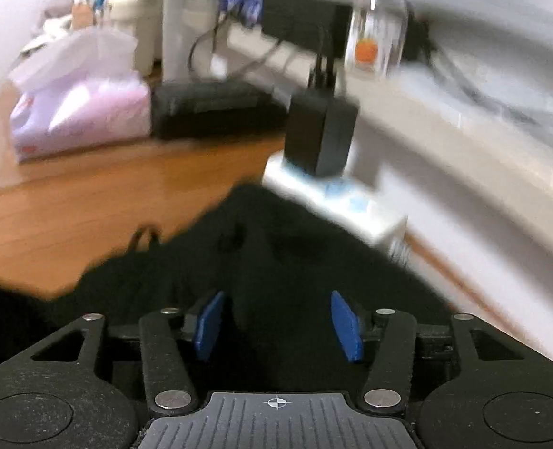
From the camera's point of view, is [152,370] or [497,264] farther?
[497,264]

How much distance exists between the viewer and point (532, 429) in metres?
0.039

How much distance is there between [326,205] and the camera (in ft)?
0.854

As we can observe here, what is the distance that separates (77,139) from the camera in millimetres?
323

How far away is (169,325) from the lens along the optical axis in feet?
0.297

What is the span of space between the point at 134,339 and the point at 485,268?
0.244m

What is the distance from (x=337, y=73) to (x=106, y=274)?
220mm

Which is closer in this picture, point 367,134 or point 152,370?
point 152,370

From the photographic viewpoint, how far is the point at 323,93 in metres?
0.255

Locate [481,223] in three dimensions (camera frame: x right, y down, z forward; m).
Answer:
(0.150, 0.001, 0.230)

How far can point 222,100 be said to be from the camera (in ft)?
1.139

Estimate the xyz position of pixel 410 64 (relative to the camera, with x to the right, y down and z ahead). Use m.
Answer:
(0.113, -0.133, 0.263)

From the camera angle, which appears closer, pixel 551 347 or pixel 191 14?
pixel 551 347

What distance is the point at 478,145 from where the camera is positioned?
180 millimetres

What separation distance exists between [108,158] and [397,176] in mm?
280

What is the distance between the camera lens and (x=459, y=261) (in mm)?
251

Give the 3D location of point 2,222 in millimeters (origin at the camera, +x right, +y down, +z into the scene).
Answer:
(-235, 1, 239)

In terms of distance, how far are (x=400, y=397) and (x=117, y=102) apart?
1.185 ft

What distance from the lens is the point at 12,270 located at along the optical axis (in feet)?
0.670

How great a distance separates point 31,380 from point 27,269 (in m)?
0.203

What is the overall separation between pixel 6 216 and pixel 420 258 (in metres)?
0.348

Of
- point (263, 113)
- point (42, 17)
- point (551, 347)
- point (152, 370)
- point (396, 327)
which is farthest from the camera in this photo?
point (42, 17)

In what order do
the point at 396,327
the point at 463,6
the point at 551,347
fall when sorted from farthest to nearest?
the point at 463,6 → the point at 551,347 → the point at 396,327
